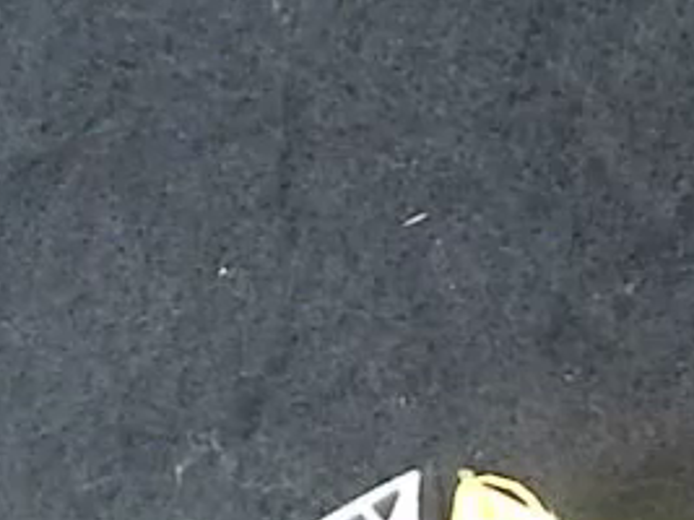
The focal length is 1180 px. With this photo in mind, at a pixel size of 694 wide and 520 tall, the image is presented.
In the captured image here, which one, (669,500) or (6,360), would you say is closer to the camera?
(669,500)

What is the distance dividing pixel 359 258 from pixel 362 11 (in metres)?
0.034

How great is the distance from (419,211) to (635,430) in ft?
0.128

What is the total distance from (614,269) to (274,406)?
4.7cm

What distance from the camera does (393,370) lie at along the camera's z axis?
149 millimetres

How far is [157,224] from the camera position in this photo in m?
0.163

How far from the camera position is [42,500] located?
0.160 m

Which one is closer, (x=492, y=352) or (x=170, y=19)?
(x=492, y=352)

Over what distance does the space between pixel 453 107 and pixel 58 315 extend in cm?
6.0

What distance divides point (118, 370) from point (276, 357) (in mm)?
22

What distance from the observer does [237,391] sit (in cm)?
15.5

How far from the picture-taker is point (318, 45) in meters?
0.161

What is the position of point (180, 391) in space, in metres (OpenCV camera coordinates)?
(-0.021, 0.017, 0.157)

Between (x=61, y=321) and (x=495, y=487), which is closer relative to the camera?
(x=495, y=487)

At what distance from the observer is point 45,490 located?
0.160 meters

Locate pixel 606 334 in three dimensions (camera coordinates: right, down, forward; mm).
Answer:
(31, 9, 141)

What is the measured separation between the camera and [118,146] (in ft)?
0.550

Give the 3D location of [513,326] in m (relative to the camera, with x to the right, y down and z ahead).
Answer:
(0.020, 0.008, 0.145)

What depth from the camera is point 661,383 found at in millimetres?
137

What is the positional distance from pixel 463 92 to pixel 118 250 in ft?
0.168

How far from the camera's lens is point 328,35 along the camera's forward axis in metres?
0.161
